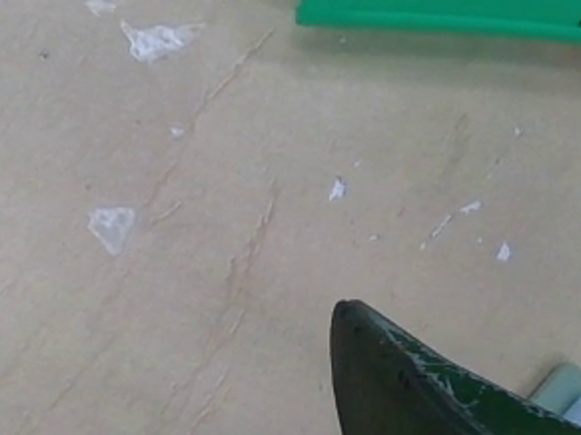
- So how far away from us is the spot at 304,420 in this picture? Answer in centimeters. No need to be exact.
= 29
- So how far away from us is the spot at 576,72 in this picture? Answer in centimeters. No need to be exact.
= 33
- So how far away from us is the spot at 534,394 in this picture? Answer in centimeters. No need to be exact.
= 31
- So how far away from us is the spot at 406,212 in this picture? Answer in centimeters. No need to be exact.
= 30
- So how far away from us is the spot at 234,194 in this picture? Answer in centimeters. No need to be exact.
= 29
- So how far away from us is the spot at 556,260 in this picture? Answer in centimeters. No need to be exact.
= 32
